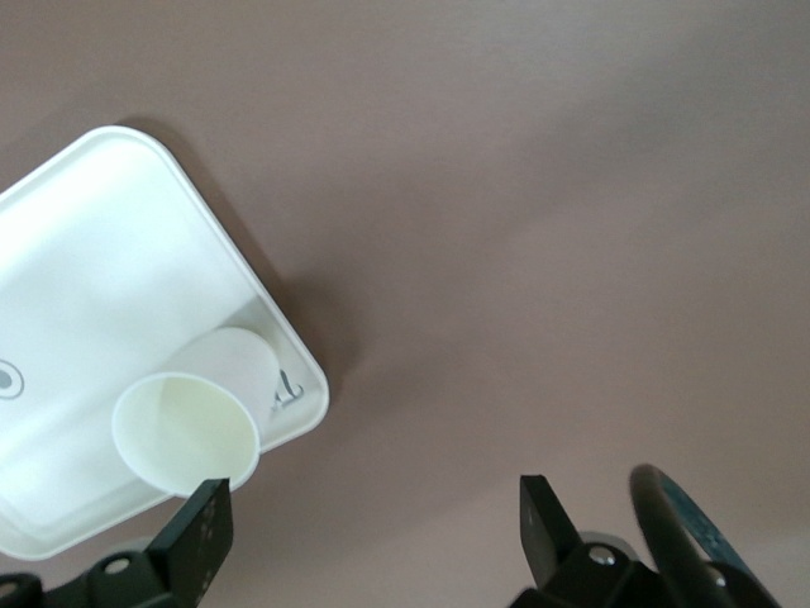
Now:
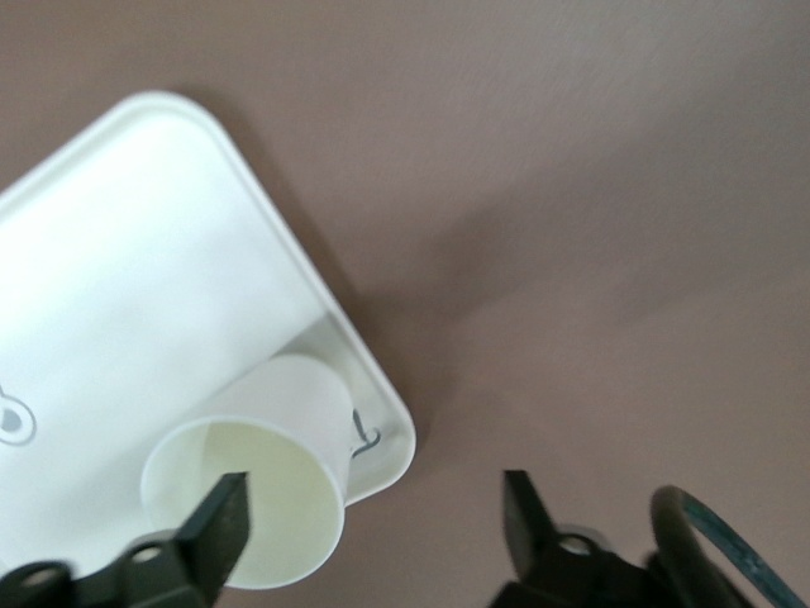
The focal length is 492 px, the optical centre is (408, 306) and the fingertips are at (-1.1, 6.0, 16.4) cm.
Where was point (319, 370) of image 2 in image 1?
[252, 340]
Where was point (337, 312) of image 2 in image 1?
[265, 295]
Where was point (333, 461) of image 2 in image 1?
[257, 414]
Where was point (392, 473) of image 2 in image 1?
[310, 420]
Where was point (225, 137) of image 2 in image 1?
[171, 159]
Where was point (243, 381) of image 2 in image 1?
[191, 347]
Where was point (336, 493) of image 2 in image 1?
[256, 437]
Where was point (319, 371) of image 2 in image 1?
[252, 341]
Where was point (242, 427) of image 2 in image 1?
[190, 383]
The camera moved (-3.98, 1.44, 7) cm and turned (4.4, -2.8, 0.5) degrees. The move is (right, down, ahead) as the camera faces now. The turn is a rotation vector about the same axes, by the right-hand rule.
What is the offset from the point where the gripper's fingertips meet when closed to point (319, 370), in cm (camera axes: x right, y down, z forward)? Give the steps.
Same point in image 1: (252, 340)
Lens distortion: small
Corrected for the turn = (252, 340) rotated by (-4.4, 2.8, -0.5) degrees = (277, 379)
Disparity in x = 277 - 319 = -42 px
Pixels from centre = 277 - 408 = -131 px
Depth = (focal length × move right - pixels from centre × move ahead) / disparity = (492 × (-3.98) - (-131) × 7) / (-42) = (-1958.16 - (-917)) / (-42) = -1041.16 / (-42) = 24.8 cm
Right of the camera = (x - centre x) × depth / focal length = (319 - 408) × 24.8 / 492 = -4.5 cm
Down from the camera = (y - centre y) × depth / focal length = (370 - 306) × 24.8 / 492 = 3.2 cm
Offset = (right, down, depth) - fingertips = (-4.5, 3.2, 24.8) - (-1.1, 6.0, 16.4) = (-3.4, -2.8, 8.4) cm
Would closing now pinch that exact spot? no
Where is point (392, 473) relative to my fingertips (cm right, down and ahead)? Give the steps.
Same point in image 1: (310, 420)
Lens distortion: small
Corrected for the turn = (310, 420) rotated by (-4.4, 2.8, -0.5) degrees = (334, 460)
Disparity in x = 334 - 392 = -58 px
Pixels from centre = 334 - 408 = -74 px
Depth = (focal length × move right - pixels from centre × move ahead) / disparity = (492 × (-3.98) - (-74) × 7) / (-58) = (-1958.16 - (-518)) / (-58) = -1440.16 / (-58) = 24.8 cm
Right of the camera = (x - centre x) × depth / focal length = (392 - 408) × 24.8 / 492 = -0.8 cm
Down from the camera = (y - centre y) × depth / focal length = (473 - 306) × 24.8 / 492 = 8.4 cm
Offset = (right, down, depth) - fingertips = (-0.8, 8.4, 24.8) - (-1.1, 6.0, 16.4) = (0.3, 2.4, 8.4) cm
Would closing now pinch that exact spot? no
